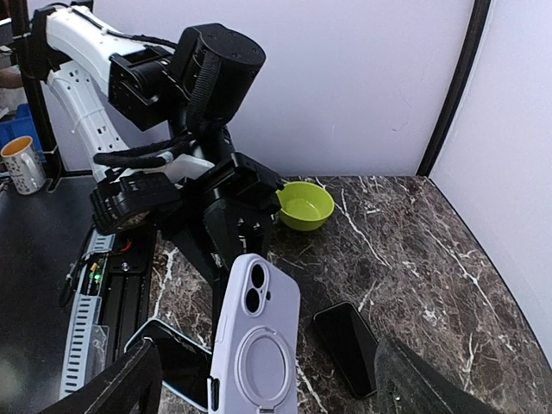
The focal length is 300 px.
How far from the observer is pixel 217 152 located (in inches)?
9.24

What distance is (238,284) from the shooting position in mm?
180

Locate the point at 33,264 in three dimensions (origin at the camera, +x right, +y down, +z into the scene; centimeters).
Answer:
(-43.6, 10.6, 42.3)

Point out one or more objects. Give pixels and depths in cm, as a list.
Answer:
- green bowl (304,205): 59.3 cm
- black phone (349,344): 38.6 cm

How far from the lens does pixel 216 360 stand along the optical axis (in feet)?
0.511

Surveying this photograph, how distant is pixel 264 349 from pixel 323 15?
591mm

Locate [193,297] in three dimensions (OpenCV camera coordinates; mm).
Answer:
(-115, 139, 434)

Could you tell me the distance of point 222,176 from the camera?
20.8cm

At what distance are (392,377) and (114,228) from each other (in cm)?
15.3

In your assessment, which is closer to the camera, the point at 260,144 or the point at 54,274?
the point at 54,274

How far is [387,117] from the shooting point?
686mm

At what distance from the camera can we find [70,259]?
1.466 feet

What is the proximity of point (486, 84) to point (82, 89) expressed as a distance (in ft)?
2.739

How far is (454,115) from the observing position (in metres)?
0.666

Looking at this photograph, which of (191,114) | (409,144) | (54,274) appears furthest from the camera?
(409,144)

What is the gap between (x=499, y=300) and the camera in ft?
1.499

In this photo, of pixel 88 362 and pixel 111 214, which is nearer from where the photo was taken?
pixel 111 214

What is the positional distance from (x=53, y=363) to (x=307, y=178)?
2.072 feet
